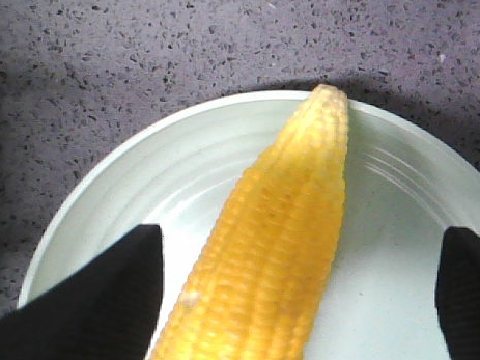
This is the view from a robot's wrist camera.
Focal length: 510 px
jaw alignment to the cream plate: Right: 27 mm, then down: 77 mm.
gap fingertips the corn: 43 mm.
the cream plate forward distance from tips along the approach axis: 55 mm.
